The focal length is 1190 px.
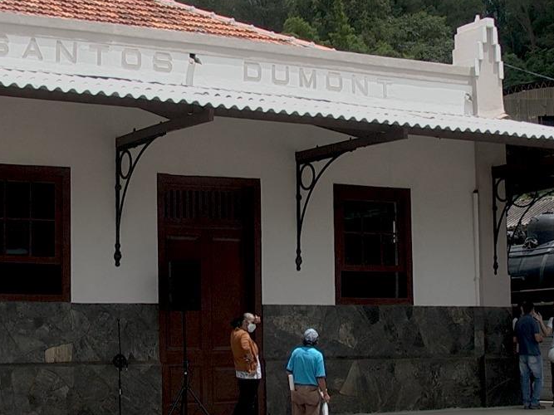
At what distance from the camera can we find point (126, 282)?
14.2 meters

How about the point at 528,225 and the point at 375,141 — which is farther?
the point at 528,225

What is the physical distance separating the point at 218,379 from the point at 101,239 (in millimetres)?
2395

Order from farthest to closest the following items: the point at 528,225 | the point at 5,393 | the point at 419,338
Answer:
the point at 528,225 > the point at 419,338 > the point at 5,393

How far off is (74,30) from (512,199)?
6759mm

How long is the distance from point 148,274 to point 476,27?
6802mm

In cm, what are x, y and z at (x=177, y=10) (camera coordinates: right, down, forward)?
(-155, -308, 1859)

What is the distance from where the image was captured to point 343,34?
2534 inches

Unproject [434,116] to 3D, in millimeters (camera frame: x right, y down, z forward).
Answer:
(2062, -1192, 15891)

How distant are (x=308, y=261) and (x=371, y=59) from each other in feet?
10.5

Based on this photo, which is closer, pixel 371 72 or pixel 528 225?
pixel 371 72

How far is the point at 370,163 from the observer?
1618cm

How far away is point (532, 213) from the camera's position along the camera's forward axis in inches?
1191

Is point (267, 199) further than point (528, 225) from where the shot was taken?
No

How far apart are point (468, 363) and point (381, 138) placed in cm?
411

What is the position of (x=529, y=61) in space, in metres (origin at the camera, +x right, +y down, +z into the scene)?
(15.61, -9.09, 75.69)

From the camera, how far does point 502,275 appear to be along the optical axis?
1721cm

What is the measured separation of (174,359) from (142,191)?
2.11 meters

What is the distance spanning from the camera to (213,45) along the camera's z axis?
1569 cm

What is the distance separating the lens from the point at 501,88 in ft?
59.2

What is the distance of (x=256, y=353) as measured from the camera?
1314 cm

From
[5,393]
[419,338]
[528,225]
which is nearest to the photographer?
[5,393]

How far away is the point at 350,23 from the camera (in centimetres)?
7205
